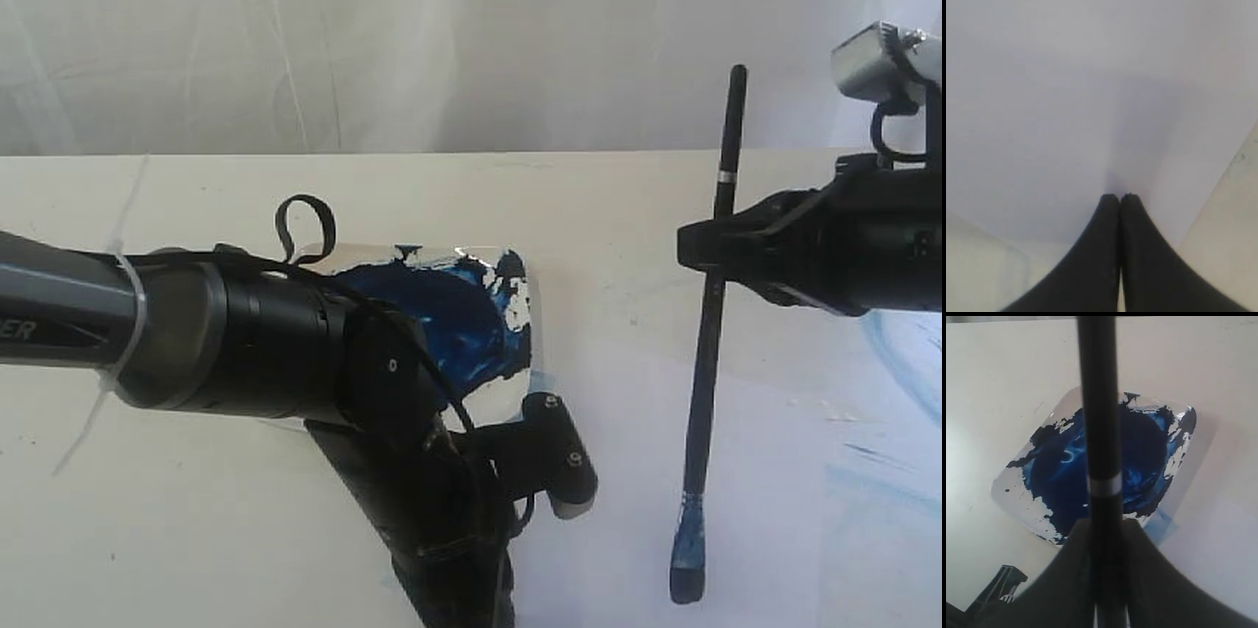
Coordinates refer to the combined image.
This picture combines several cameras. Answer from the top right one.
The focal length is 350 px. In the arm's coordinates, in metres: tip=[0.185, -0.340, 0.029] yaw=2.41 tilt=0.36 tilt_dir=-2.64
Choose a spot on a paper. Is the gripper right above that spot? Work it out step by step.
Paper: at (1066, 80)
Where the gripper would land: (1116, 213)
Error right in the image ~ -0.019 m
Error up in the image ~ 0.049 m
Image right, in the arm's axes = (cos(yaw), sin(yaw)) = (cos(2.41), sin(2.41)) = (-0.744, 0.668)
Image up, in the arm's axes = (-sin(yaw), cos(yaw)) = (-0.668, -0.744)
Move = error right * image right + error up * image up = -0.019 * (-0.744, 0.668) + 0.049 * (-0.668, -0.744) = (-0.019, -0.049) m
New position = tip + move = (0.185, -0.340) + (-0.019, -0.049) = (0.166, -0.389) m
Distance to move = sqrt((-0.019)**2 + (-0.049)**2) = 0.053 m
Lined up (within 0.02 m)? 0.053 >= 0.02, so no
